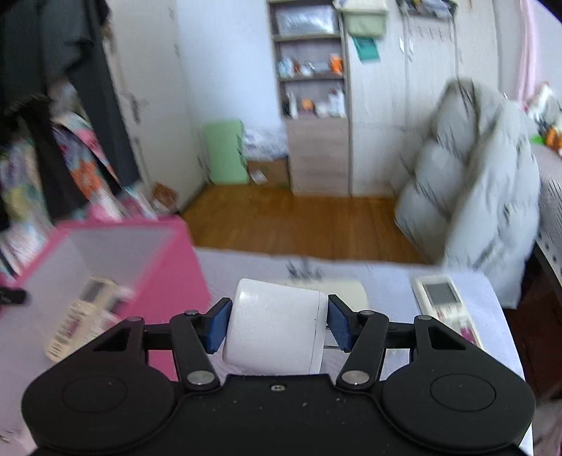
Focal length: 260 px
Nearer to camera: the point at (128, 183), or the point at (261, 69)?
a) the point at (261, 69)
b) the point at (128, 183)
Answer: b) the point at (128, 183)
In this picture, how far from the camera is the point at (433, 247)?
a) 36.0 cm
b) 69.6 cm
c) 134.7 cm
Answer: b) 69.6 cm
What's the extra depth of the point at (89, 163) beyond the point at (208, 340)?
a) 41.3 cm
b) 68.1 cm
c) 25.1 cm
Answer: b) 68.1 cm
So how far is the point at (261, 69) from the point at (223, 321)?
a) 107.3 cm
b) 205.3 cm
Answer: b) 205.3 cm
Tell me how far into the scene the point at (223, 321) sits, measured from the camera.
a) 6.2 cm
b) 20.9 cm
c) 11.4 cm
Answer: c) 11.4 cm
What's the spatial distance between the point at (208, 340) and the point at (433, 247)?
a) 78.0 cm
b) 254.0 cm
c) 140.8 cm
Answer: a) 78.0 cm
